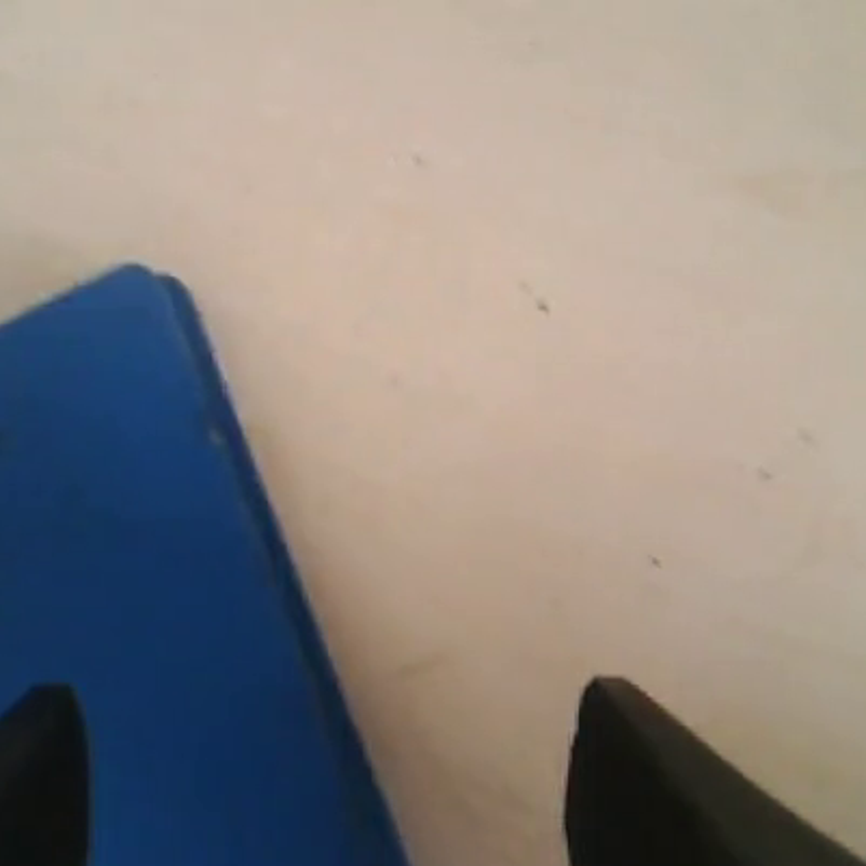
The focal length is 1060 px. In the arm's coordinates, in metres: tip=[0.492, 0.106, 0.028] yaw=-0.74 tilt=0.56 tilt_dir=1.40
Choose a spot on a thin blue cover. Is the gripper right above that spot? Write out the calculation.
Thin blue cover: pixel (37, 508)
Going straight down, the gripper lands at: (379, 728)
Offset right in the image ~ -0.052 m
Offset up in the image ~ 0.030 m
Image right, in the arm's axes = (cos(yaw), sin(yaw)) = (cos(-0.74), sin(-0.74)) = (0.738, -0.674)
Image up, in the arm's axes = (-sin(yaw), cos(yaw)) = (0.674, 0.738)
Move = offset right * image right + offset up * image up = -0.052 * (0.738, -0.674) + 0.030 * (0.674, 0.738) = (-0.018, 0.057) m
New position = tip + move = (0.492, 0.106) + (-0.018, 0.057) = (0.474, 0.163) m
Distance to move = sqrt((-0.018)**2 + 0.057**2) = 0.060 m
Lined up (within 0.02 m)? 0.060 >= 0.02, so no
